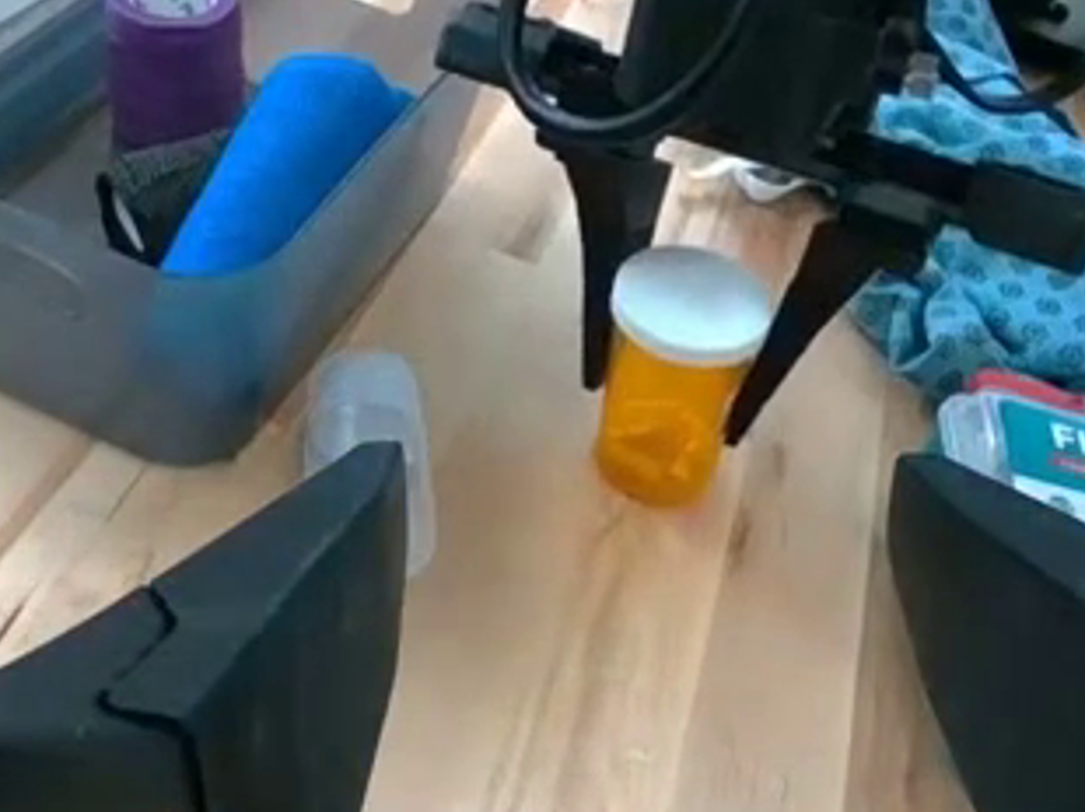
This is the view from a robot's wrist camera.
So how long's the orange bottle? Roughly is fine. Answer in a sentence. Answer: It comes to about 0.08 metres.
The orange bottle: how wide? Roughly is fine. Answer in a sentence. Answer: My estimate is 0.04 metres.
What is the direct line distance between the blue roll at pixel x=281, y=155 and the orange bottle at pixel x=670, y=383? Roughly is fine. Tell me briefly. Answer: approx 0.13 metres
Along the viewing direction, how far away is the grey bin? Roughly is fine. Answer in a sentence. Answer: The camera is 0.27 metres from the grey bin.
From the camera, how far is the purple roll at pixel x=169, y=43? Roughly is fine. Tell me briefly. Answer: 0.38 metres, roughly.
